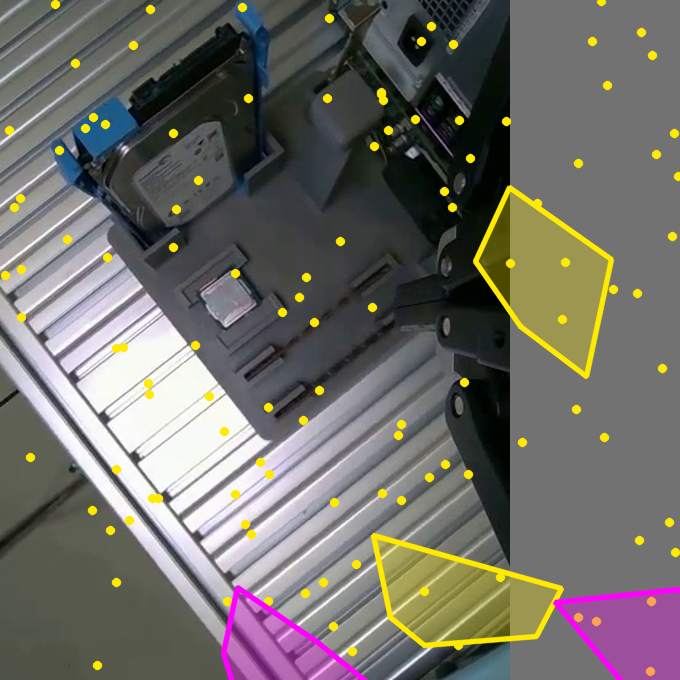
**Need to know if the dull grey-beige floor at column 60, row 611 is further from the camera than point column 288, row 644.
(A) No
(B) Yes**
(B)

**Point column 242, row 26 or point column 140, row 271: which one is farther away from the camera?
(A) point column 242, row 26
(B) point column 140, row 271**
(B)

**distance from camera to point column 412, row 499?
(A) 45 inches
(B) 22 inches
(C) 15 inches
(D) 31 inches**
(C)

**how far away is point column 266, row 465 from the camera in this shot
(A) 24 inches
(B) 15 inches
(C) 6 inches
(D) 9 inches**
(B)

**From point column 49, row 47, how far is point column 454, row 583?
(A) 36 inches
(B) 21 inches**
(B)

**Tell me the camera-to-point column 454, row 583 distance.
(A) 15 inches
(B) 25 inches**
(A)

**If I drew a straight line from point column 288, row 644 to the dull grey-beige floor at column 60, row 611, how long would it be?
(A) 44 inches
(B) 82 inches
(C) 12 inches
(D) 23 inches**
(D)

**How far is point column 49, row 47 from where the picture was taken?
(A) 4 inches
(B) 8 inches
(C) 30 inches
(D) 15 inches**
(D)

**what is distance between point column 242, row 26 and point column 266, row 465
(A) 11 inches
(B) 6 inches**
(A)

